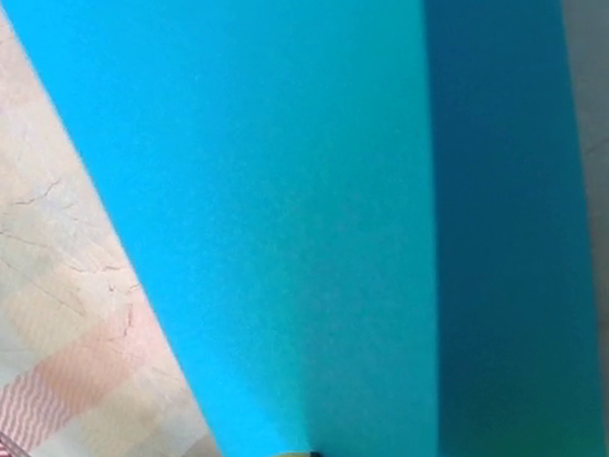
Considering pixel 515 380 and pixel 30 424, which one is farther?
pixel 30 424

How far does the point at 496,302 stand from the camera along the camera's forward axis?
0.069m

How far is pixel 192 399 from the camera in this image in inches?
6.76

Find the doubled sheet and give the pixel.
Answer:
[288,170]

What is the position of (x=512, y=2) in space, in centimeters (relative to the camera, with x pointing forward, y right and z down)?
(5.5, 2.0, -2.1)

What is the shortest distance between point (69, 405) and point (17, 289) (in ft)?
0.273

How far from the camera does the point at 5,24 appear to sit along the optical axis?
5.16 inches

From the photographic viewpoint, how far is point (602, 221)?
0.060 metres

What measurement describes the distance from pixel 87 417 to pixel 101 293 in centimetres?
13.4

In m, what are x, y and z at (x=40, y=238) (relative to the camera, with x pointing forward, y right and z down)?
(0.189, -0.083, 0.004)

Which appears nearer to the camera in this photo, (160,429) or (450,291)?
(450,291)

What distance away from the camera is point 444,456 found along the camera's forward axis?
0.270 ft

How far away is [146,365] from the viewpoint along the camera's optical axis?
18.5cm

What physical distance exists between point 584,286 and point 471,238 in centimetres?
1.4

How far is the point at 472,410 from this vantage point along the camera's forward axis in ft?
0.256

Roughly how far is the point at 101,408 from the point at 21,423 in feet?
0.805

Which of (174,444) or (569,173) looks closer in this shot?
(569,173)

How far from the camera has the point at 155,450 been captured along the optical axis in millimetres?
231
